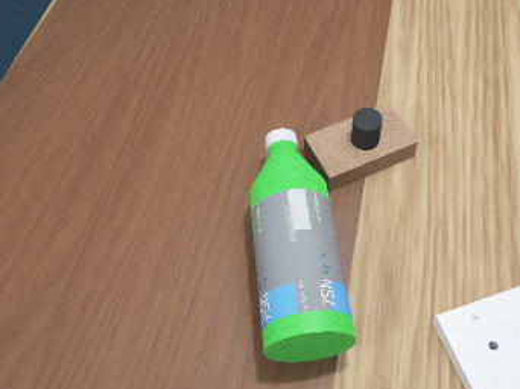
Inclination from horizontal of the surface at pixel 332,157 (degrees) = 0
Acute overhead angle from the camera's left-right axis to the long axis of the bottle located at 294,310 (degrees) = 85
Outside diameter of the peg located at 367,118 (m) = 0.027
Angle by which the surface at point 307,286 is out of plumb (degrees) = 84
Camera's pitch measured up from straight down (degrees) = 32
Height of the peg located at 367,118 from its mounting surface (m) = 0.031
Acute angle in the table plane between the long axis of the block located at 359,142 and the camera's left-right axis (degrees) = 23
